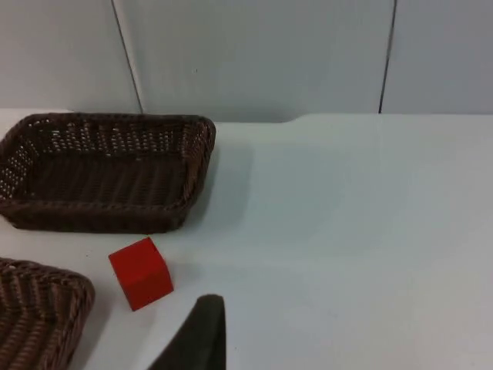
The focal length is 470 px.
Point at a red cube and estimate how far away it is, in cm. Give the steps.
Position in the image: (140, 273)
Edges: (129, 245), (155, 300)
Size in the image = √((155 − 129)² + (300 − 245)²) = 61 px
Physical size ≈ 6.7 cm
Depth = focal length × physical size ÷ size in the image = 470 × 6.7 ÷ 61 = 51.6 cm
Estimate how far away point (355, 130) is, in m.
0.719
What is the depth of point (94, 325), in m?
0.505
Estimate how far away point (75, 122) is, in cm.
67.4
